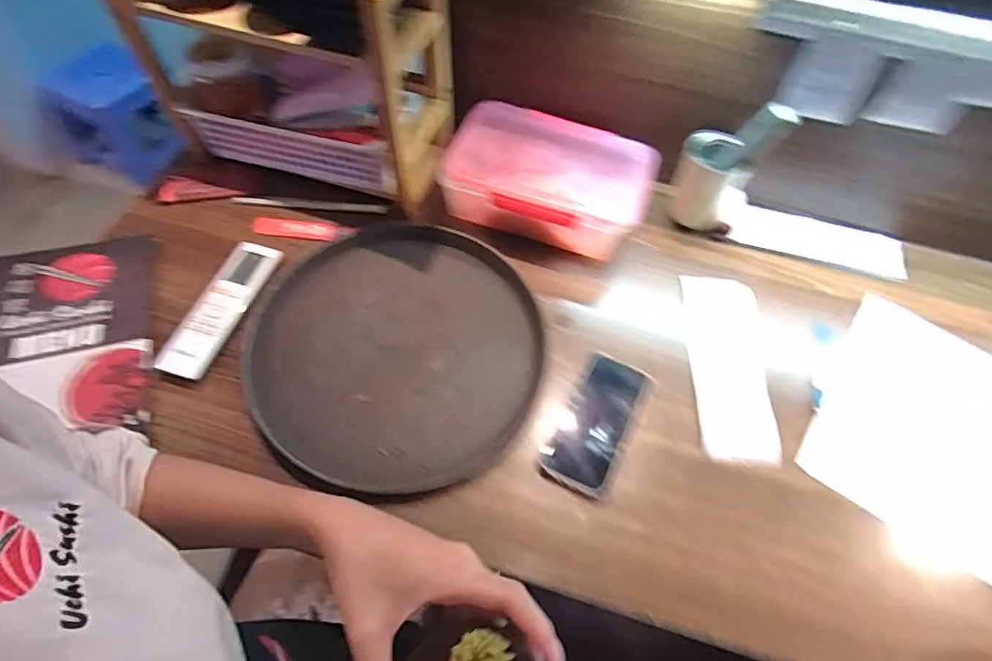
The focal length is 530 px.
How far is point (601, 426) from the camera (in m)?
0.601
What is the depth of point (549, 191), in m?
0.709
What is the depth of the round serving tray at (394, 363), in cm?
64.4
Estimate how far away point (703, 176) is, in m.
0.709
